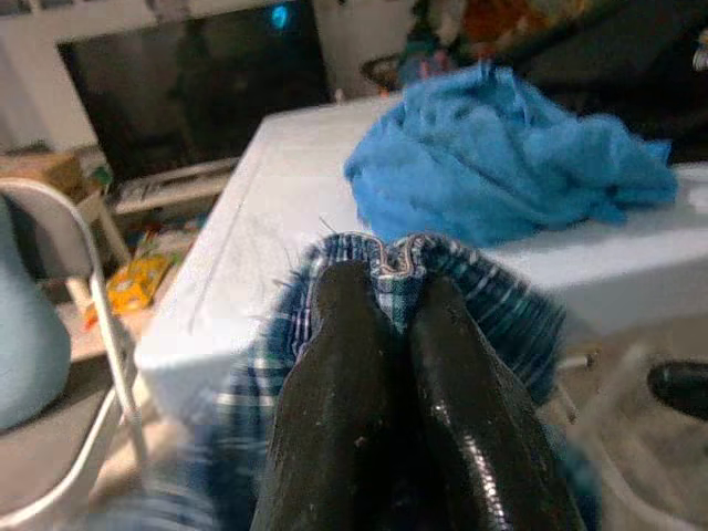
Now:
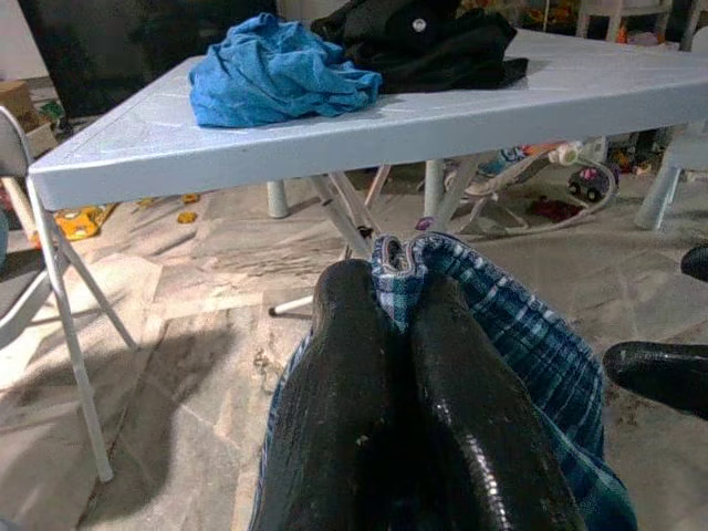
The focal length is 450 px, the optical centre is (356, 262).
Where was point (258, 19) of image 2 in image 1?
[476, 75]
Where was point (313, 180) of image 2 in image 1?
hidden
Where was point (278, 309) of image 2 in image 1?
hidden
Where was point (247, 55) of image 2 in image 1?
[485, 136]
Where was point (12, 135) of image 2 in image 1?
[74, 231]
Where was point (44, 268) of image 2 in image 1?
[112, 384]
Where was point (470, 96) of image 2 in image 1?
out of view
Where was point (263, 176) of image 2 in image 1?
hidden
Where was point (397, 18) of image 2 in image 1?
[660, 49]
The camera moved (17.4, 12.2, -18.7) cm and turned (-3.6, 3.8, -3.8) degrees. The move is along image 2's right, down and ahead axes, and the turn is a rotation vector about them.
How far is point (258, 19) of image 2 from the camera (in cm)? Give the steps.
Match in image 1: (476, 75)
Lens distortion: small
Without the rotation = (476, 75) rotated by (3.6, -3.8, 3.8) degrees = (461, 52)
Shift in x = 461 - 258 = 203 px
Pixels from centre = 461 - 356 = 105 px
Depth = (focal length * move right - pixels from centre * move ahead) / shift = (450 * 17.4 - 105 * (-18.7)) / 203 = (7830 - (-1963.5)) / 203 = 9793.5 / 203 = 48.2 cm
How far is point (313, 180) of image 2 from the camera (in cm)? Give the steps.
Match in image 1: hidden, so can't triangulate
Depth ~ 74.0 cm
